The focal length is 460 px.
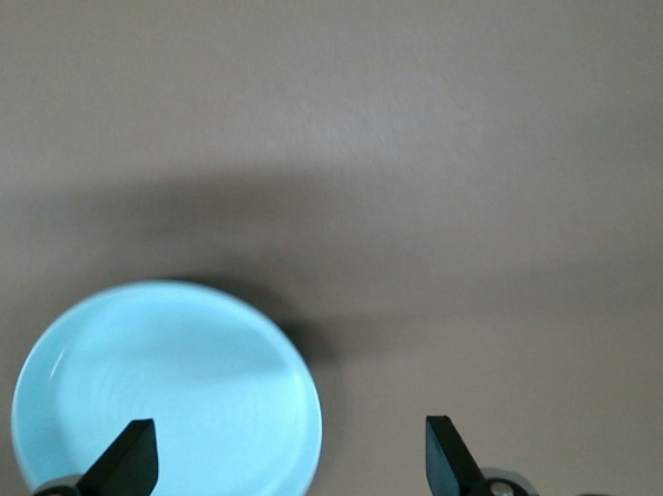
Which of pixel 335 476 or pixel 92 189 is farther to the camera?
pixel 335 476

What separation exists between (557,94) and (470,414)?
0.211 m

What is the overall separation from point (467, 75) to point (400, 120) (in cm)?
4.7

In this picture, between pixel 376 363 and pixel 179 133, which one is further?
pixel 376 363

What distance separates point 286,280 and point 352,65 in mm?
134

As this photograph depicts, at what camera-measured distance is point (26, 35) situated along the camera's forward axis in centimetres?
25.3

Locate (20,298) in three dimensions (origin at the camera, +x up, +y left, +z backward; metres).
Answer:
(-0.031, 0.193, -0.276)

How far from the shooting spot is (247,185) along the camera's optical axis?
27.4 cm

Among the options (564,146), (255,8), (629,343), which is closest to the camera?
(255,8)

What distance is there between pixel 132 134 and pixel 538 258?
26.0 centimetres

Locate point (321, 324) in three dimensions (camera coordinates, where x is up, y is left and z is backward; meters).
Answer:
(-0.049, 0.007, -0.290)

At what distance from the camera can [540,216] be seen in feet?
0.944

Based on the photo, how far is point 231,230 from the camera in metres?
0.277

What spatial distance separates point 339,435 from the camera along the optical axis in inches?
11.96

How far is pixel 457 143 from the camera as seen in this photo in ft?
0.910

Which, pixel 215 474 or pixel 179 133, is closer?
pixel 179 133

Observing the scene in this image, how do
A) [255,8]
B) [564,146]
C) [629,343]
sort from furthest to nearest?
1. [629,343]
2. [564,146]
3. [255,8]

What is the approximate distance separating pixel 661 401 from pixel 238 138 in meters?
0.333

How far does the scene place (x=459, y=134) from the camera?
0.277 m

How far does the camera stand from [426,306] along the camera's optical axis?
0.293 m

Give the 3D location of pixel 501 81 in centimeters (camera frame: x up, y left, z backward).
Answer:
(9.8, -10.1, -27.3)

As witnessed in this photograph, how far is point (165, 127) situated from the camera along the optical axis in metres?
0.265

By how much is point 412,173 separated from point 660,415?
9.61 inches
